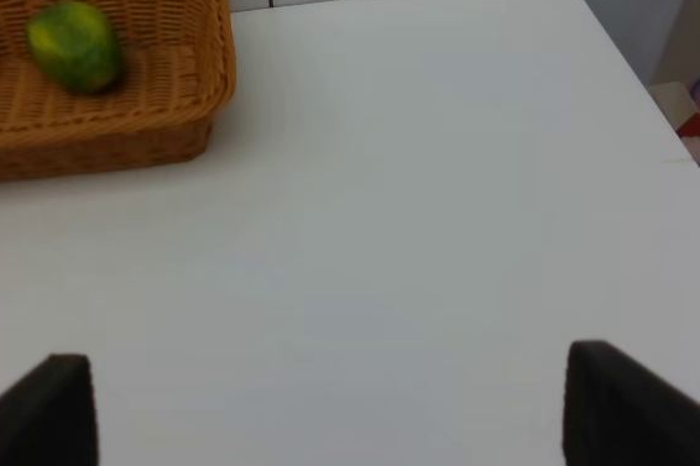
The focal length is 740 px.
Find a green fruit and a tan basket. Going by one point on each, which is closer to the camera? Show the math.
Green fruit: pixel (72, 46), depth ≈ 54.8 cm
Tan basket: pixel (69, 142), depth ≈ 48.0 cm
Compare the depths: 48.0 < 54.8
Closer to the camera: tan basket
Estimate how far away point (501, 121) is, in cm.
54.4
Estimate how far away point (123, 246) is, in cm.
49.0
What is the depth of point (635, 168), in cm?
50.2
